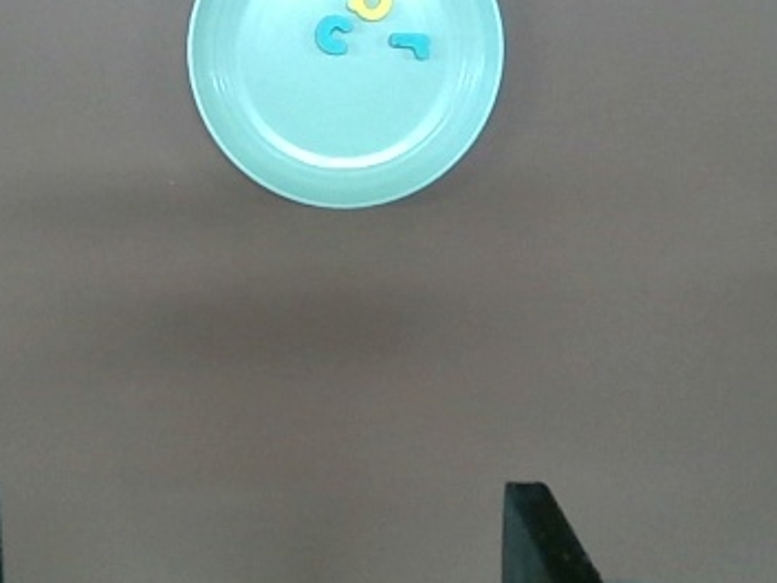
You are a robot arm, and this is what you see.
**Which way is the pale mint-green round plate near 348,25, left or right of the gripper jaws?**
To center on the pale mint-green round plate near 348,25, the arm must translate right.

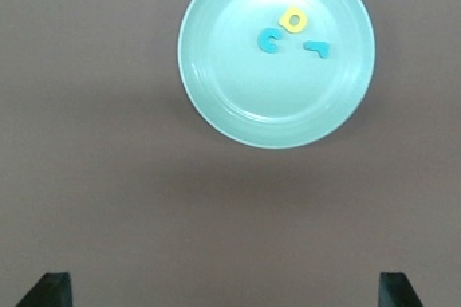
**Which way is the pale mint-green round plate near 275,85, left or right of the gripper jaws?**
To center on the pale mint-green round plate near 275,85, the arm must translate right.

